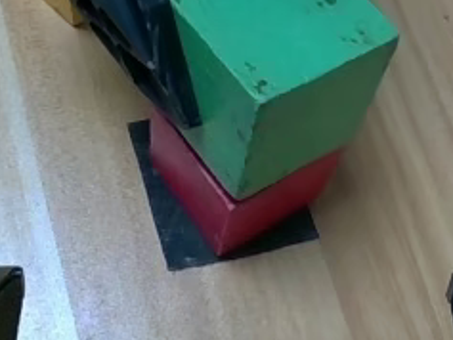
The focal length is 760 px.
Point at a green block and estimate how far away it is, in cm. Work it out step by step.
Pixel: (287, 48)
Edges: (198, 94), (370, 2)
Apparent size = √((370 - 198)² + (94 - 2)²) = 195 px
Actual size ≈ 4.5 cm
Depth = focal length · actual size / apparent size = 760 · 4.5 / 195 = 17.5 cm
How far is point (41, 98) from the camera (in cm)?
24.8
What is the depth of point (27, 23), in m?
0.258
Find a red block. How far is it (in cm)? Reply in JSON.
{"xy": [228, 220], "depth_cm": 20.6}
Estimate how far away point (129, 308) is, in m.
0.225
